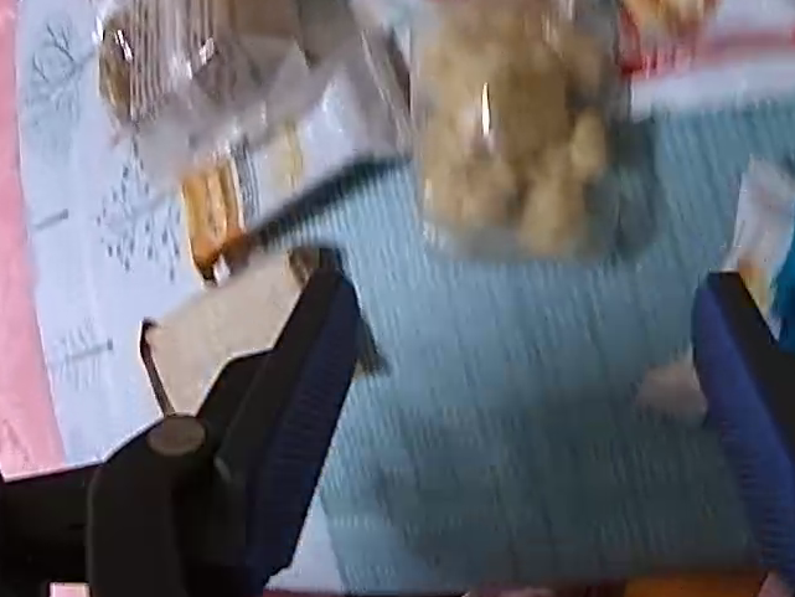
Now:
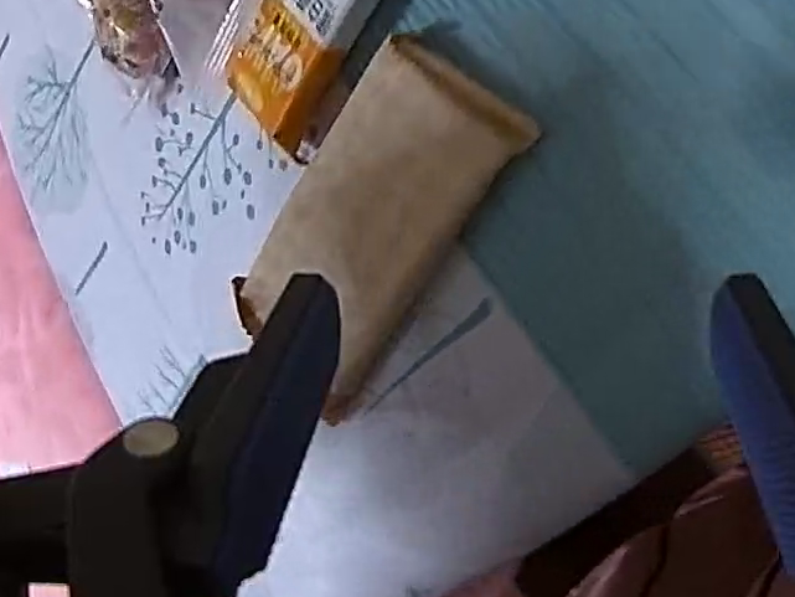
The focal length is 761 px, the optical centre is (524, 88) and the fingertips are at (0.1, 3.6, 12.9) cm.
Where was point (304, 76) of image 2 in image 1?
[224, 240]
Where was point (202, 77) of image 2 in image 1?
[164, 166]
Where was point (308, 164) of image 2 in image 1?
[215, 287]
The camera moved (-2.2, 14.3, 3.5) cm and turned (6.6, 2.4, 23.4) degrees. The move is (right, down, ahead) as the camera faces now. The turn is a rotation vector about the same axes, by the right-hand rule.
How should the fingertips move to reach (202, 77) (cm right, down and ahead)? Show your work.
Match in image 1: (164, 166)
Lens distortion: too large to triangulate
Depth by eye ≈ 26.0 cm
Right of the camera ≈ -11.7 cm
Down from the camera ≈ -0.4 cm
From the fingertips = (right, down, depth) - fingertips = (-11.7, -0.4, 26.0) - (0.1, 3.6, 12.9) = (-11.8, -4.0, 13.1) cm
Between the fingers? no
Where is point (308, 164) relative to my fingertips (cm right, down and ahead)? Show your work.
Match in image 1: (215, 287)
Lens distortion: too large to triangulate
Depth by eye ≈ 24.5 cm
Right of the camera ≈ -7.2 cm
Down from the camera ≈ 2.5 cm
From the fingertips = (right, down, depth) - fingertips = (-7.2, 2.5, 24.5) - (0.1, 3.6, 12.9) = (-7.3, -1.1, 11.6) cm
Between the fingers? no
